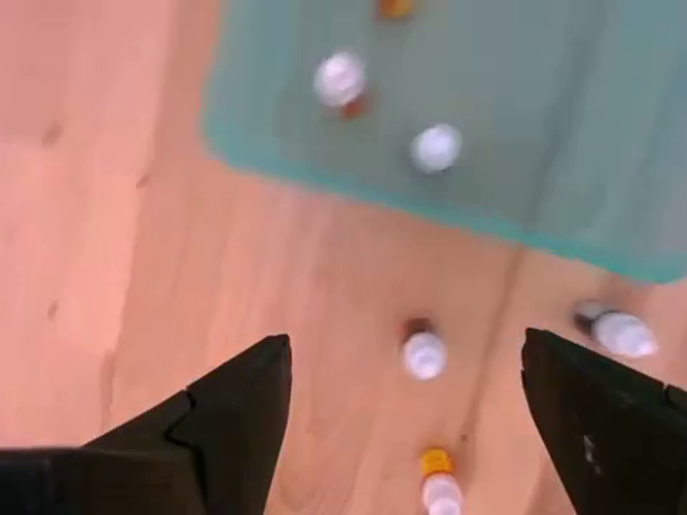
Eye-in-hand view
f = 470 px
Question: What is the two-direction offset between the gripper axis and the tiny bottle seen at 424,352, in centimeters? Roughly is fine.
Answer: Shift 2 centimeters right and 6 centimeters down.

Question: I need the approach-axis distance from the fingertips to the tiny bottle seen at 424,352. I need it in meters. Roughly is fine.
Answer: I'd say 0.10 meters.

